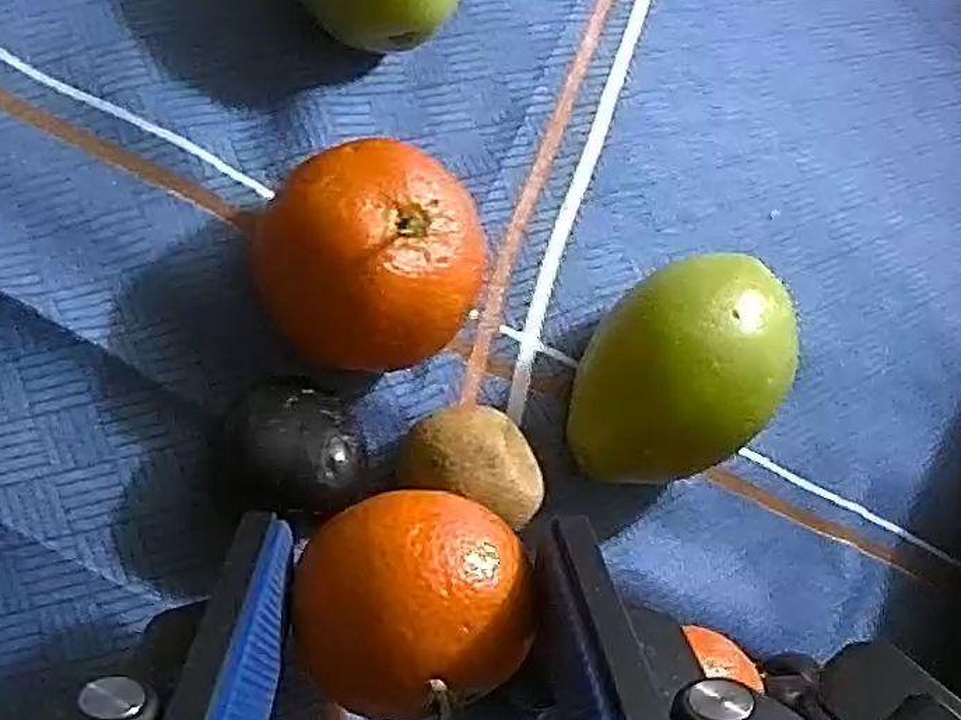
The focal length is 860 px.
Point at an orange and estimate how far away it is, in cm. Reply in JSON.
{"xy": [407, 604], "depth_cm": 10.3}
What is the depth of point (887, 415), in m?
0.197
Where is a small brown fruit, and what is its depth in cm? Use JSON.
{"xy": [470, 452], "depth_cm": 14.1}
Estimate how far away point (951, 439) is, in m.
0.204
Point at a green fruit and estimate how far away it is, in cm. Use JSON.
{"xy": [687, 364], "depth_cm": 14.6}
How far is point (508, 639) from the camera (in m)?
0.107
